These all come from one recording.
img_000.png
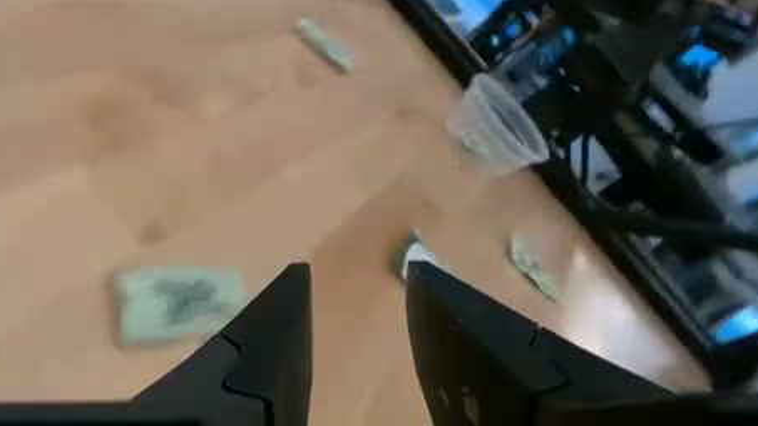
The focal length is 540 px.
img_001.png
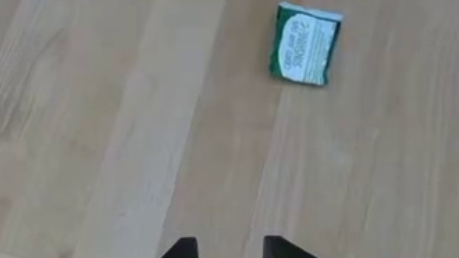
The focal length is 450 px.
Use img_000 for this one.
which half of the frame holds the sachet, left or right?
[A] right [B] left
B
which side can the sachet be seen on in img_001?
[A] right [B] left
A
